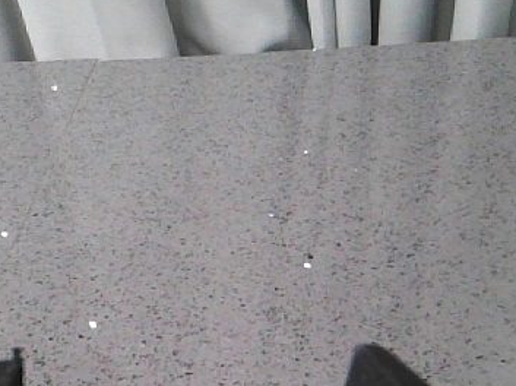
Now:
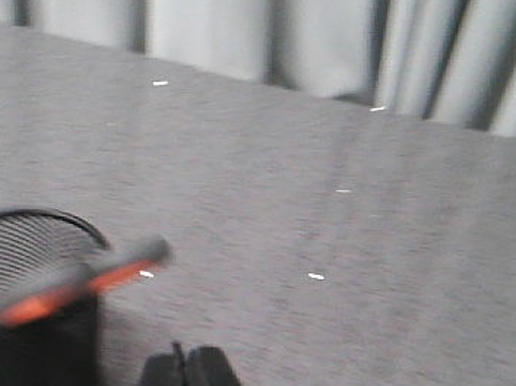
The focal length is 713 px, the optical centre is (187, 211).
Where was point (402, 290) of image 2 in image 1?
[417, 252]
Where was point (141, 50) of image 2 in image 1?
[25, 59]
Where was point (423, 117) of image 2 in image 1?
[370, 45]
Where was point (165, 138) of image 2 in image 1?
[77, 148]
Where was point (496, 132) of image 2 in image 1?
[458, 39]
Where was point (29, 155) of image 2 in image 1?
out of view
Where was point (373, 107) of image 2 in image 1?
[310, 49]
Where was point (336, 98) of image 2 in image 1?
[265, 50]
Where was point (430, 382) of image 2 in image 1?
[495, 364]
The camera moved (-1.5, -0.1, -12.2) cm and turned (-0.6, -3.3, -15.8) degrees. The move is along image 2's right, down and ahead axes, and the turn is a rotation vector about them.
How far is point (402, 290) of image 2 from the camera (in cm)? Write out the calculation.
Match in image 1: (417, 252)
Lens distortion: small
Corrected for the turn = (417, 252) rotated by (0.6, 3.3, 15.8) degrees = (443, 313)
Disparity in x = 443 - 402 = 41 px
Pixels from centre = 443 - 187 = 256 px
Depth = (focal length · move right - pixels from centre · move ahead) / disparity = (713 · (-1.5) - 256 · (-12.2)) / 41 = (-1069.5 - (-3123.2)) / 41 = 2053.7 / 41 = 50.1 cm
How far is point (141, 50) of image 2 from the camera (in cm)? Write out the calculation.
Match in image 1: (25, 59)
Lens distortion: small
Corrected for the turn = (25, 59) rotated by (0.6, 3.3, 15.8) degrees = (115, 20)
Disparity in y = 20 - 50 = -30 px
Pixels from centre = 20 - 211 = -191 px
Depth = (focal length · move down - pixels from centre · move ahead) / disparity = (713 · (-0.1) - (-191) · (-12.2)) / (-30) = (-71.3 - 2330.2) / (-30) = -2401.5 / (-30) = 80.0 cm
